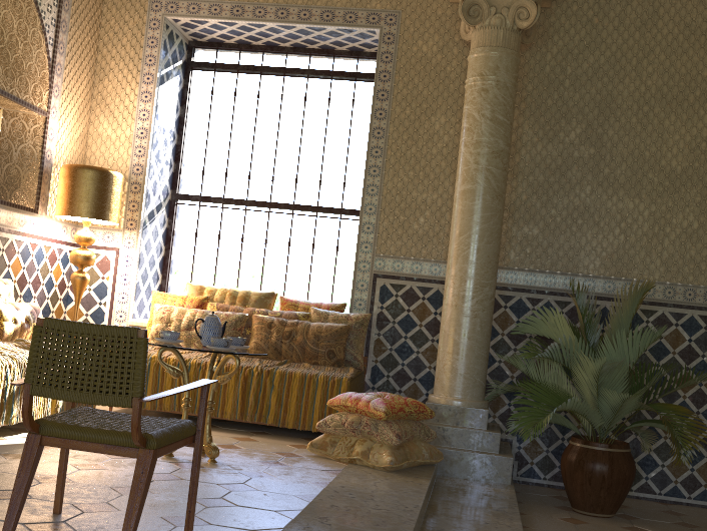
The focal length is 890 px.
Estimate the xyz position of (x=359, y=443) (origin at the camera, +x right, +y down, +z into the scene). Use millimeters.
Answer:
(53, 1692, 8386)

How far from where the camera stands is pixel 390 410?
8320mm

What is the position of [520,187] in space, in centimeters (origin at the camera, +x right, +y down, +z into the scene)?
(201, -93, 1071)

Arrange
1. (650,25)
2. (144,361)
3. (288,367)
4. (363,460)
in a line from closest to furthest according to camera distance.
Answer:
(144,361), (363,460), (288,367), (650,25)

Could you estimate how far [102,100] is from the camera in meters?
11.6

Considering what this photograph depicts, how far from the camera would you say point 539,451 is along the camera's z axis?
34.3ft

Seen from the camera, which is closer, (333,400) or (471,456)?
(333,400)

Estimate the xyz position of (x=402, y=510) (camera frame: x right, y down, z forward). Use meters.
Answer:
(0.36, 1.82, 6.53)

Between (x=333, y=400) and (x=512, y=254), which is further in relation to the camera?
(x=512, y=254)

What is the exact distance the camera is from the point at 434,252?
1081cm

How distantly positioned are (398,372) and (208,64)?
200 inches

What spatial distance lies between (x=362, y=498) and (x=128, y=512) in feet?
8.57

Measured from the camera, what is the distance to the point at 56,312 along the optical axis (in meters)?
11.1

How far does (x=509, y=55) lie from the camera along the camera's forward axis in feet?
32.7

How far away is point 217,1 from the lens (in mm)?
11429

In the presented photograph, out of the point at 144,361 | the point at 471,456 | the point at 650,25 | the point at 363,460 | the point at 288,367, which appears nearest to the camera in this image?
the point at 144,361

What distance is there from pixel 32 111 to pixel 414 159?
14.8 ft

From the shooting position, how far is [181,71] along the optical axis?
484 inches

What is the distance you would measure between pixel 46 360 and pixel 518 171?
727cm

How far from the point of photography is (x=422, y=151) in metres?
10.9

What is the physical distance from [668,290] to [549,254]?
1.42 m

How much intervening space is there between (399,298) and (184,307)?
2.60 metres

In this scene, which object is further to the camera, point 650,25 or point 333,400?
point 650,25
